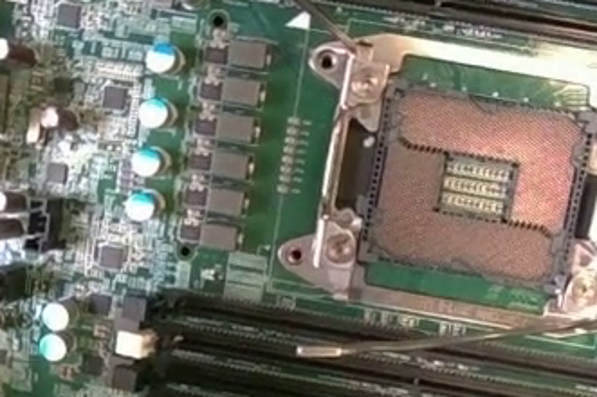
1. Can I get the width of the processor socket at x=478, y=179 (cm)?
5.8 cm.
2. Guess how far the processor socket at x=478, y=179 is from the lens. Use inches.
8.0 in.
